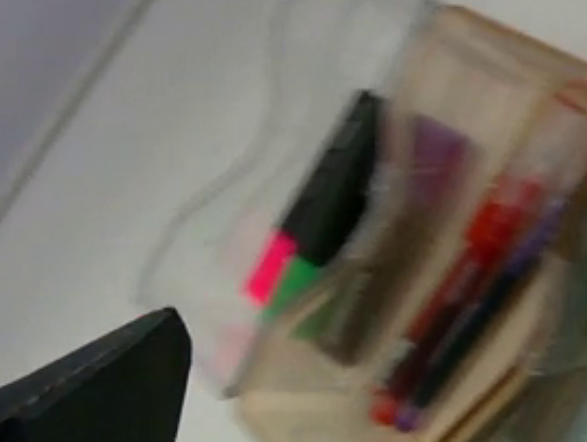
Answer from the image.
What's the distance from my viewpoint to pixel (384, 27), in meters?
Close to 0.39 meters.
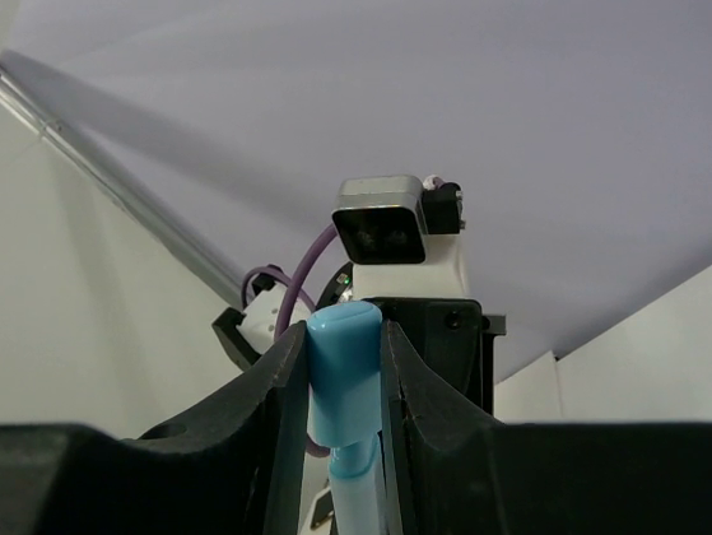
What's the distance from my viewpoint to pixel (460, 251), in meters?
Close to 0.25 meters.
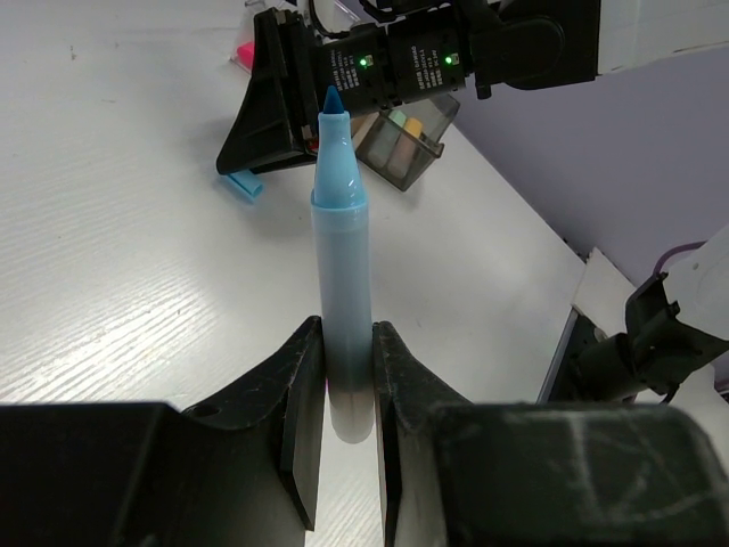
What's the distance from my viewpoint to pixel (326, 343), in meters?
Close to 0.13 meters.
